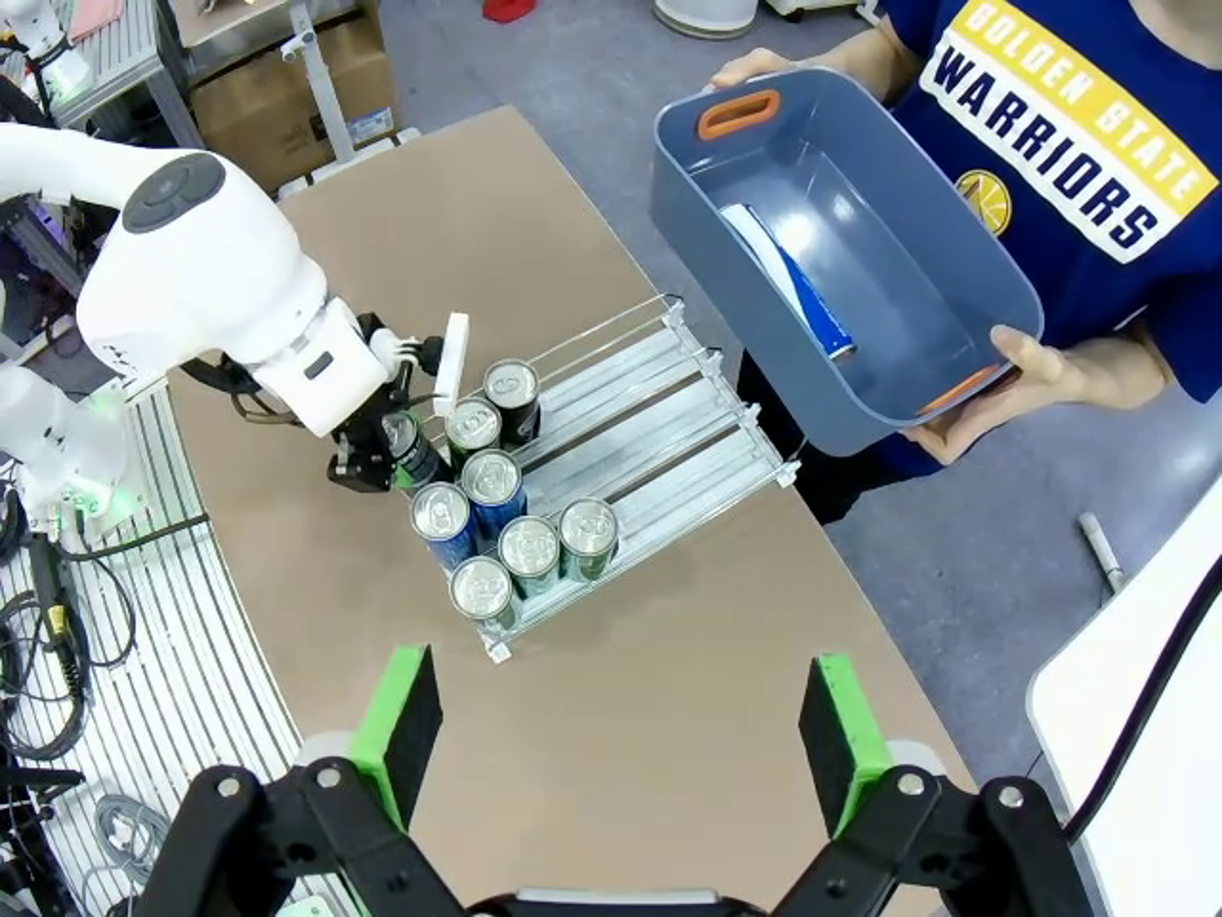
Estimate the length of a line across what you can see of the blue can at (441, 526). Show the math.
Real size ≈ 4.7 cm
Edge pixels: (424, 538), (470, 507)
Size in pixels = √((470 − 424)² + (538 − 507)²) = 55 px
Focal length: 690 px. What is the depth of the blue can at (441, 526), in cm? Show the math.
Depth = focal length × real size / size in pixels = 690 × 4.7 / 55 = 59.0 cm
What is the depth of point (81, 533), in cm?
75.8
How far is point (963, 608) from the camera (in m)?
1.65
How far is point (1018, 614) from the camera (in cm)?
165.0
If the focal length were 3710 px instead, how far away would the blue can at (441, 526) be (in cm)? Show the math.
Depth = focal length × real size / size in pixels = 3710 × 4.7 / 55 = 317.0 cm
